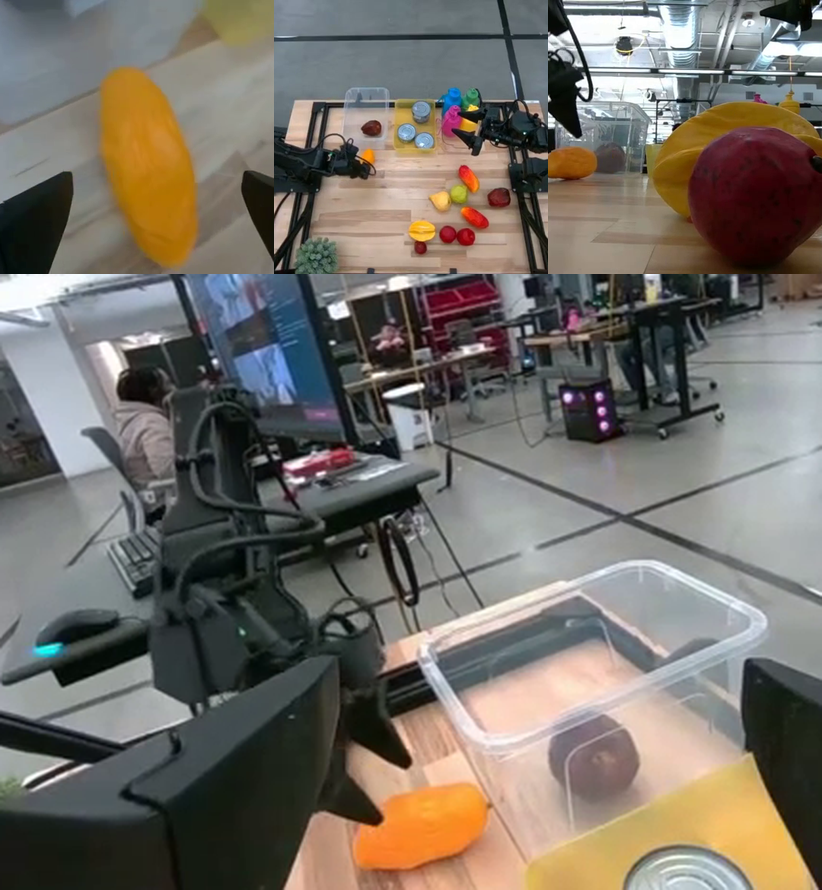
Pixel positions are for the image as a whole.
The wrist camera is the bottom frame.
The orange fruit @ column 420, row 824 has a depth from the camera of 0.52 m.
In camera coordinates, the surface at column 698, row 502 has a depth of 3.20 m.
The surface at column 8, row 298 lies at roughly 5.26 m from the camera.
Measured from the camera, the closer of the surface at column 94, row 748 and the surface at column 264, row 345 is the surface at column 94, row 748.
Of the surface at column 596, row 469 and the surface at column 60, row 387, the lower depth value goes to the surface at column 596, row 469.
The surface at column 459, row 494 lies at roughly 4.38 m from the camera.
